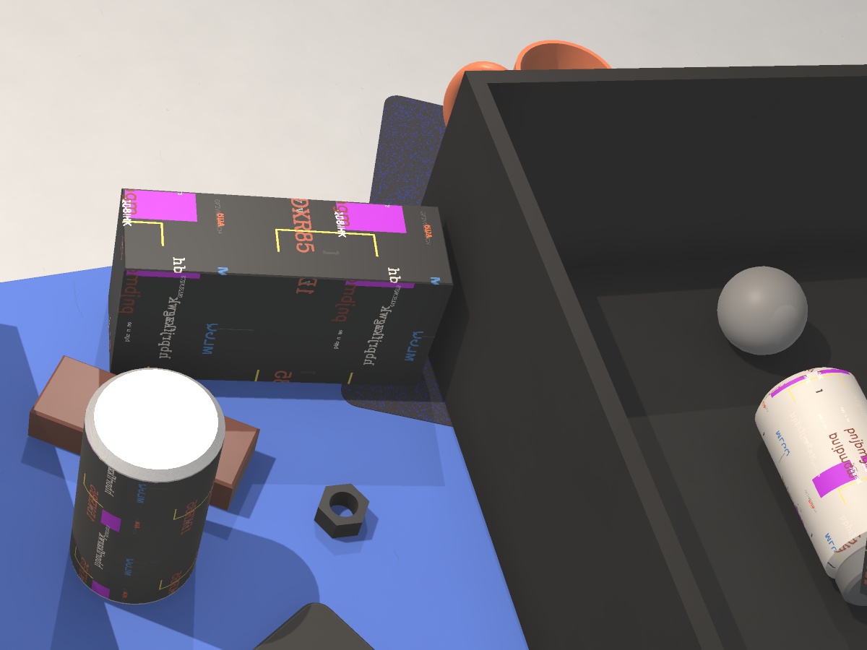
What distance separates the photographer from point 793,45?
7.714ft

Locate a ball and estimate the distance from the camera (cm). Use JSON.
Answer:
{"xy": [762, 310], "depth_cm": 100.3}

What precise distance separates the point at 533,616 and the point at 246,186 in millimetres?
1137

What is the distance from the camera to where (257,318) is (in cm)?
89.4

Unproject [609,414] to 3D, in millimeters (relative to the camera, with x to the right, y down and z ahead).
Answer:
(83, 42, 761)

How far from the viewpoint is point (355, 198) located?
194.4 cm

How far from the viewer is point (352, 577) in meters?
0.872

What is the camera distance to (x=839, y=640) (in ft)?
3.004

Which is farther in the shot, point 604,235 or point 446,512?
point 604,235

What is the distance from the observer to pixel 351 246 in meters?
0.895

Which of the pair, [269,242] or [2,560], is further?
[269,242]

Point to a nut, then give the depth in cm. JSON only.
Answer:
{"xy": [346, 500], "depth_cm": 89.5}

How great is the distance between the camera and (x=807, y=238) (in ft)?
3.618

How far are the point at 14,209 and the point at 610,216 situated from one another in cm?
98.2

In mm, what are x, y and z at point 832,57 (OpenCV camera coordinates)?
(584, -392, 2354)

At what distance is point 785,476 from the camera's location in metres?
0.950

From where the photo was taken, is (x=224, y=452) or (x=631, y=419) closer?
(x=224, y=452)

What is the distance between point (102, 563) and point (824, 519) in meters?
0.404

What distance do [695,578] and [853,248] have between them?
0.322 m
